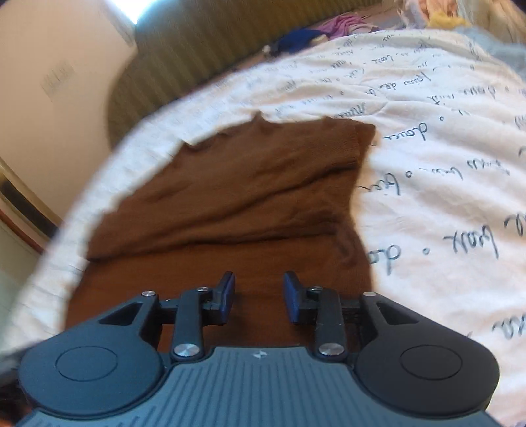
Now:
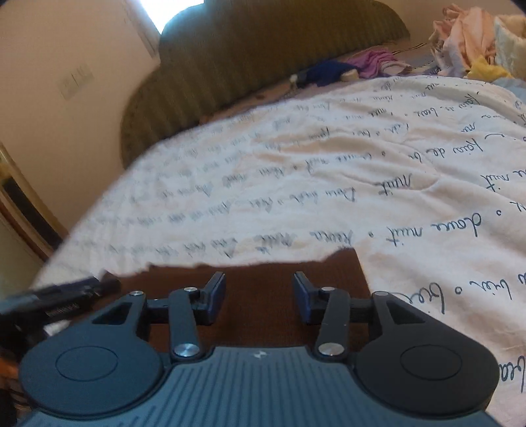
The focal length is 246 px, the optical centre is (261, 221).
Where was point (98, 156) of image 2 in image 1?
[86, 145]
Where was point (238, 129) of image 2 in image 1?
[216, 95]
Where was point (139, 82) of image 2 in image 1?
[118, 69]
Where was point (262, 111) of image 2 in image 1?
[237, 77]
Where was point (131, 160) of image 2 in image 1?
[119, 144]
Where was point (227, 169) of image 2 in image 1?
[209, 128]
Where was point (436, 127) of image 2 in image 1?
[390, 68]
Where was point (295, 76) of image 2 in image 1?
[267, 47]
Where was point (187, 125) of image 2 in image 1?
[168, 101]
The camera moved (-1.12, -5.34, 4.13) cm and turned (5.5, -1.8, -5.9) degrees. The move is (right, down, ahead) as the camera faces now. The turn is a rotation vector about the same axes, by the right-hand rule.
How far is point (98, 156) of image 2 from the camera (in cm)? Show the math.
In image 1: (86, 145)
Lens distortion: too large to triangulate
Depth: about 90.6 cm
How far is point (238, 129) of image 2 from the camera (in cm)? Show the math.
In image 1: (216, 95)
Lens distortion: too large to triangulate
Depth: about 48.9 cm
